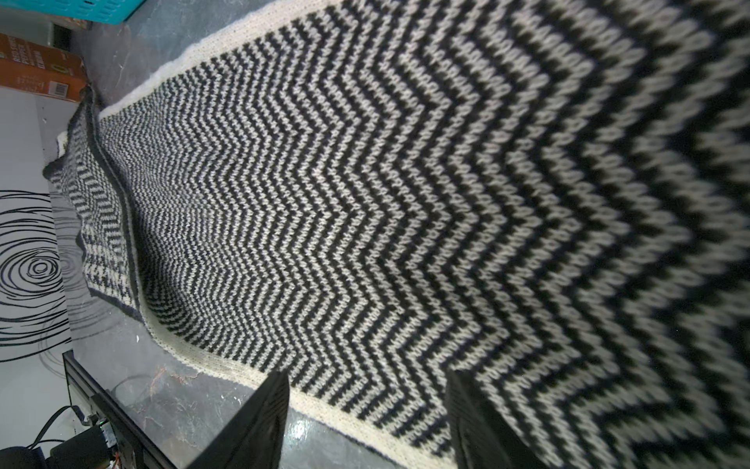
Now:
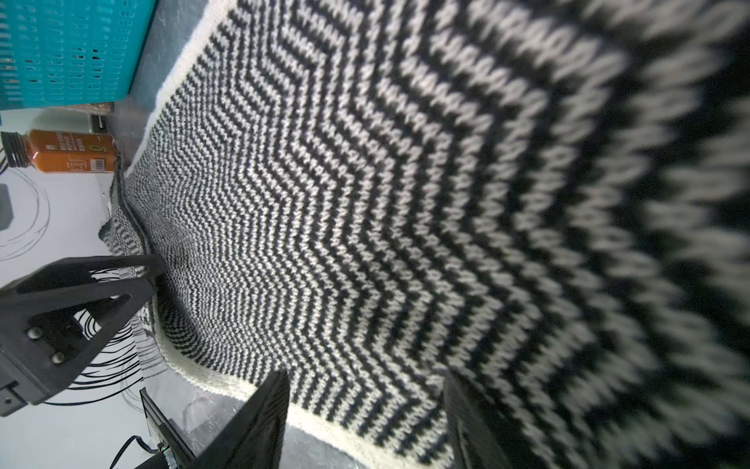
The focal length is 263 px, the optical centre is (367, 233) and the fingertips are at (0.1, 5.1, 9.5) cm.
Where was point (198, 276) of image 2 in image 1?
[203, 252]
